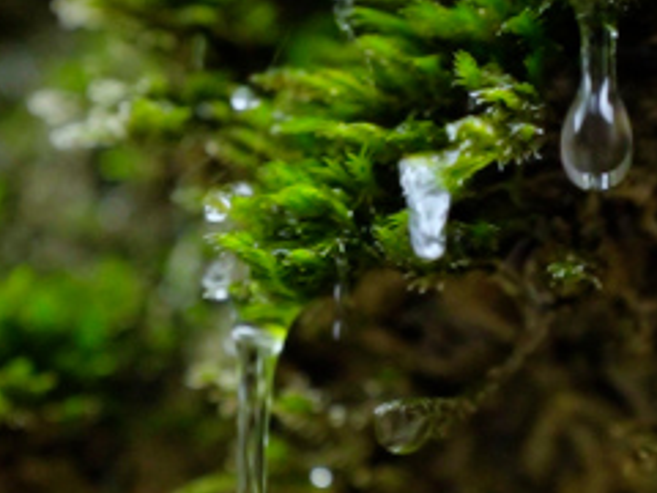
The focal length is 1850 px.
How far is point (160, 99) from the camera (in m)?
0.151
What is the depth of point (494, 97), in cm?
12.7
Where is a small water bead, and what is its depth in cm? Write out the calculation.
Location: (598, 116)
Opposite edges: (592, 17), (595, 190)
Size in the image = √((595 − 592)² + (190 − 17)²) = 173 px
True size ≈ 1.2 cm
Distance from the camera = focal length × true size / size in the image = 1850 × 1.2 / 173 = 12.8 cm
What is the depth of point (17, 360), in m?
0.155
